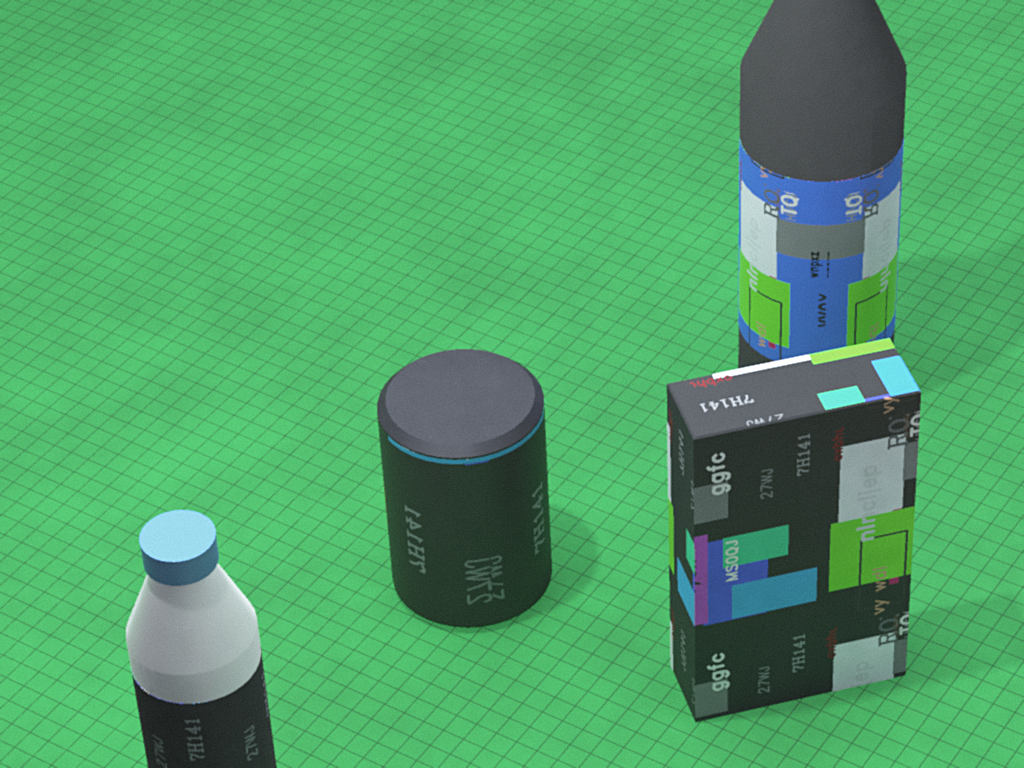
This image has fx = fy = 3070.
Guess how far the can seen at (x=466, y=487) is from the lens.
1.34m
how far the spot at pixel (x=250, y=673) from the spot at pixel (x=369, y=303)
0.38m
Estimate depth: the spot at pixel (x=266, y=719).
1.26m
